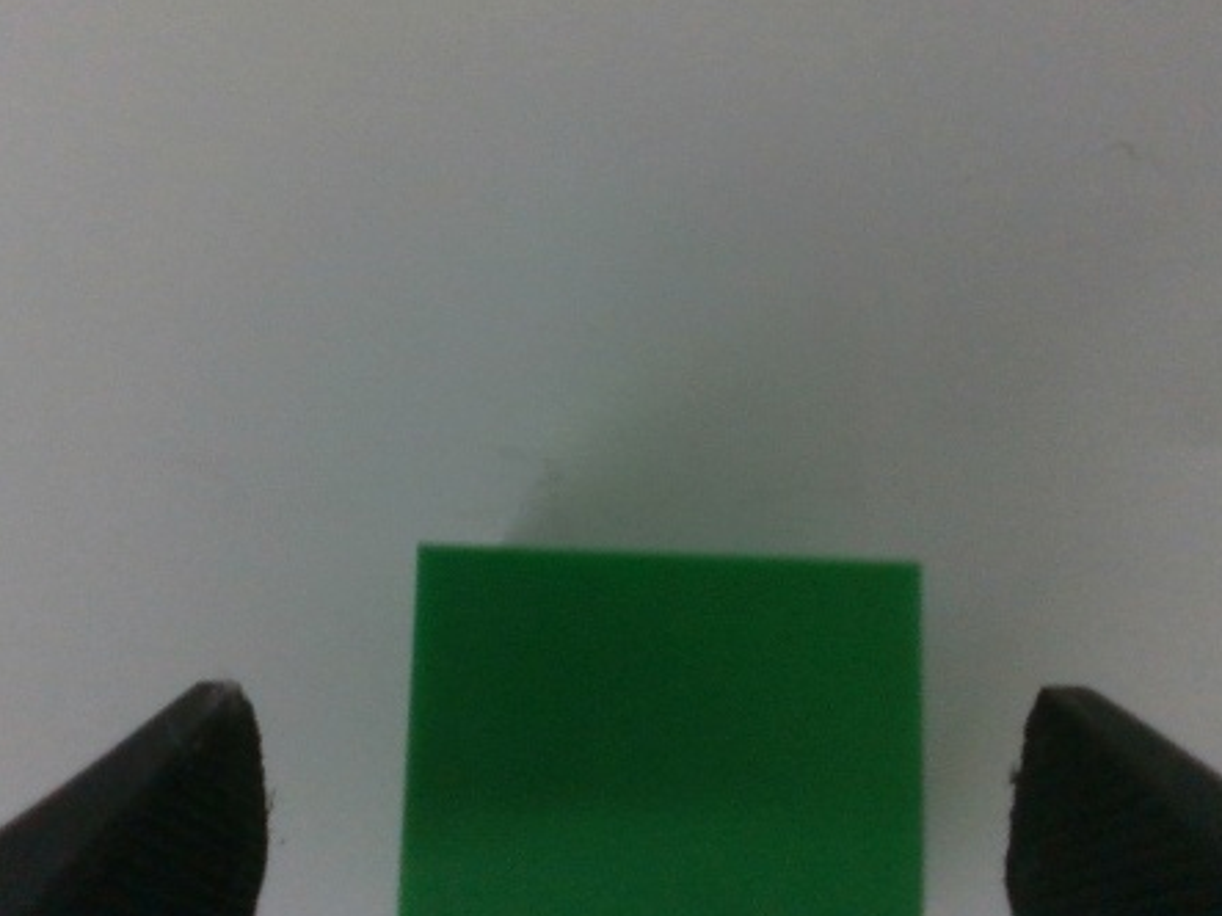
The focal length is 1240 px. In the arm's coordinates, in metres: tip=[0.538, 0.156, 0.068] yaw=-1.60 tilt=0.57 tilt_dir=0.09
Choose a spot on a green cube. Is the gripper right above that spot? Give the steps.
Green cube: at (663, 740)
Where the gripper would land: (633, 777)
Gap right in the picture ~ 0.003 m
Gap up in the picture ~ 0.004 m
Picture right, in the arm's axes = (cos(yaw), sin(yaw)) = (cos(-1.60), sin(-1.60)) = (-0.029, -1.000)
Picture up, in the arm's axes = (-sin(yaw), cos(yaw)) = (1.000, -0.029)
Move = gap right * picture right + gap up * picture up = 0.003 * (-0.029, -1.000) + 0.004 * (1.000, -0.029) = (0.004, -0.003) m
Target = tip + move = (0.538, 0.156) + (0.004, -0.003) = (0.542, 0.153) m
Distance to move = sqrt(0.004**2 + (-0.003)**2) = 0.005 m
Lined up (within 0.02 m)? 0.005 < 0.02, so yes
